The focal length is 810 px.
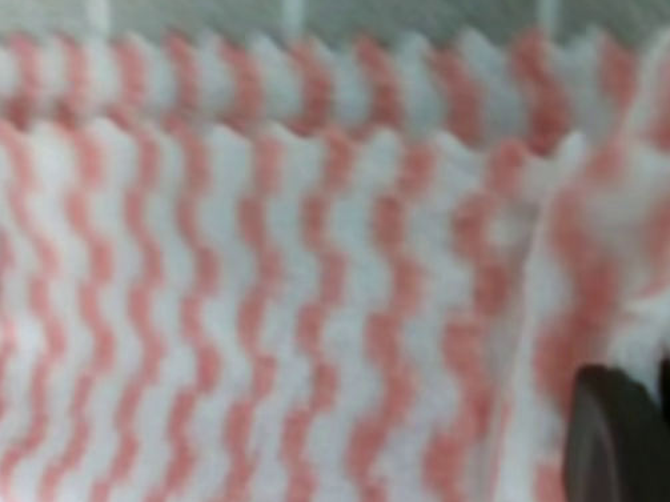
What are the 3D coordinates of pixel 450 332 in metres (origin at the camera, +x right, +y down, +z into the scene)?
(0.020, 0.014, 0.143)

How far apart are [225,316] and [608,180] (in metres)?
0.077

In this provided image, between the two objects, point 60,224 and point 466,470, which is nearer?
point 466,470

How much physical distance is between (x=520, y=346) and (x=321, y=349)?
37mm

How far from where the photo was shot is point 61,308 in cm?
18.2

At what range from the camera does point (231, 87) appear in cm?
15.7

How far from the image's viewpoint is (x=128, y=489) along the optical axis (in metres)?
0.172

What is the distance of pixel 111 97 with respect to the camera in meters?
0.170

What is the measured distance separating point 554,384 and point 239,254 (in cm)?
6.4

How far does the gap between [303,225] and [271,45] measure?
1.36 inches

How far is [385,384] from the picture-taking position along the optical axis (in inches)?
5.88

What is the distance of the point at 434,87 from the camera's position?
0.140m

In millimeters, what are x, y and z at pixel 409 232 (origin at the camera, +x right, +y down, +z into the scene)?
(13, -3, 144)

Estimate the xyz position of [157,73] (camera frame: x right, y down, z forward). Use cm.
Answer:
(-3.6, -3.6, 16.4)

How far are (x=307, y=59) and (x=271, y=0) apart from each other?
0.044 ft

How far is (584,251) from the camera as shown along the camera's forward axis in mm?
136

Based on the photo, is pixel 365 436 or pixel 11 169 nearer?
pixel 365 436

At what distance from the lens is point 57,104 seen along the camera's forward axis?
176 mm

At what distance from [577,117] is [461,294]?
0.035m

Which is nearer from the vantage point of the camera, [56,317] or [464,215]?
[464,215]

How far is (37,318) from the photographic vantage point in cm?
18.6
